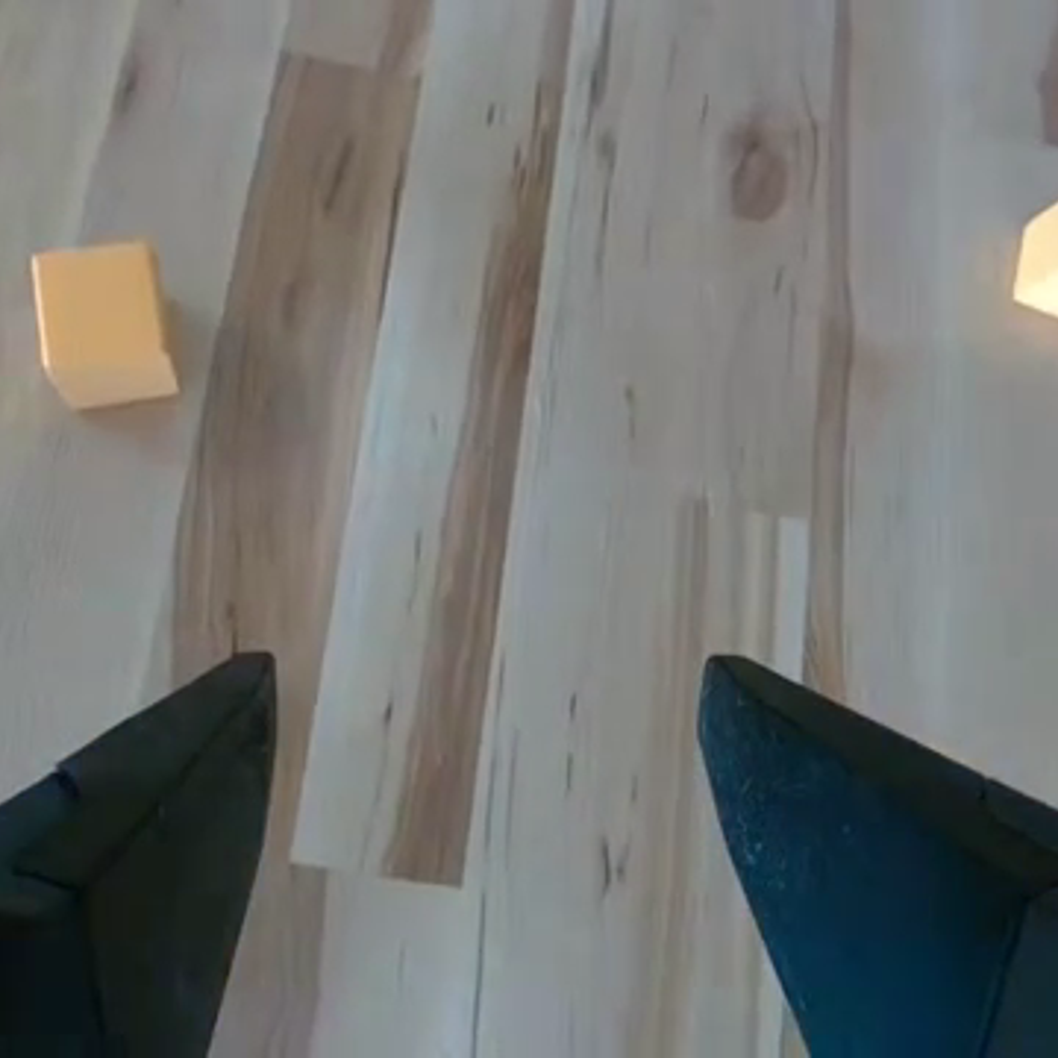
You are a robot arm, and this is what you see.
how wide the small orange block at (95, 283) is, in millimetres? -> Around 28 mm.
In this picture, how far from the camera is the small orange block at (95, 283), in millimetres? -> Around 229 mm.
